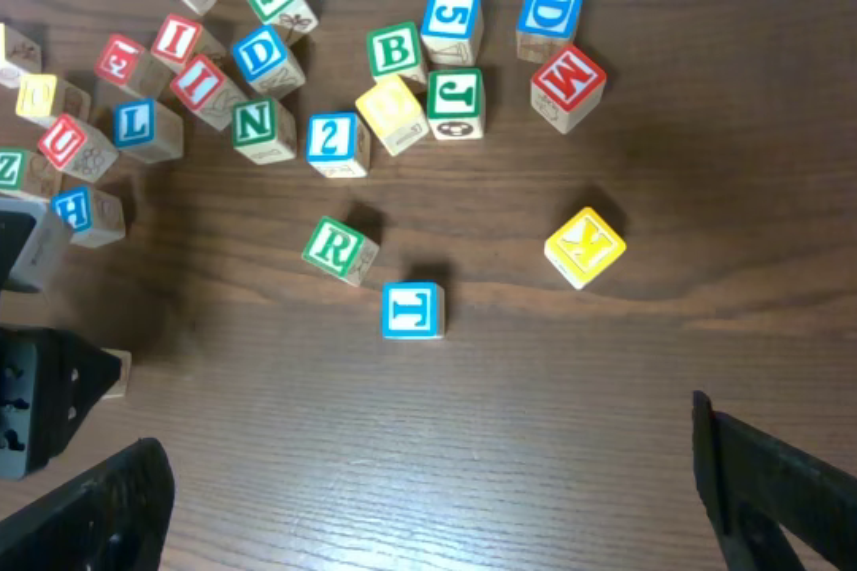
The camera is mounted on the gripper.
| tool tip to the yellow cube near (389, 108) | 24.7cm |
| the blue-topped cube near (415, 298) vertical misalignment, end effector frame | down 5.4cm |
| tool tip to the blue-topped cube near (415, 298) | 18.9cm |
